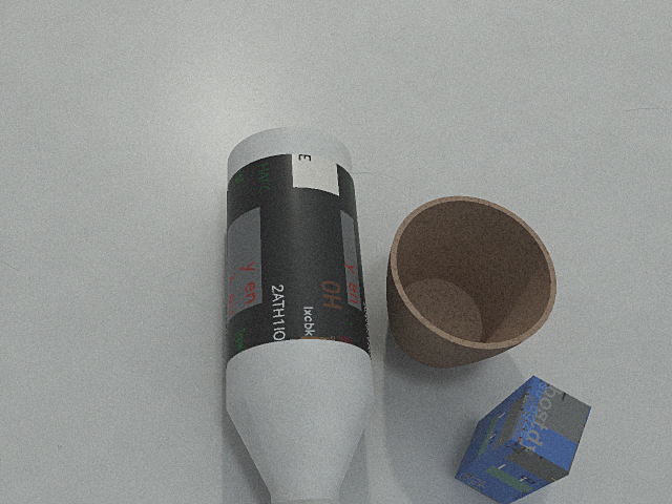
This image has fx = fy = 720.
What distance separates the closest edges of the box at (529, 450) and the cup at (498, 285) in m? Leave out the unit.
0.015

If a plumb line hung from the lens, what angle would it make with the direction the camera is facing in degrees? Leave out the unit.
30

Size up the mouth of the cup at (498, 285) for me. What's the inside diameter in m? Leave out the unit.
0.068

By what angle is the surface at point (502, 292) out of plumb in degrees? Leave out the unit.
14

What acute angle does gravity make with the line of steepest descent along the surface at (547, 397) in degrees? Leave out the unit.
90

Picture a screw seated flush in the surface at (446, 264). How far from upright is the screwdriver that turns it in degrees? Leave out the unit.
75

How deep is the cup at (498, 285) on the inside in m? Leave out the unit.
0.054

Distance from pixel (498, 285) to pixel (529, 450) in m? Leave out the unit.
0.101

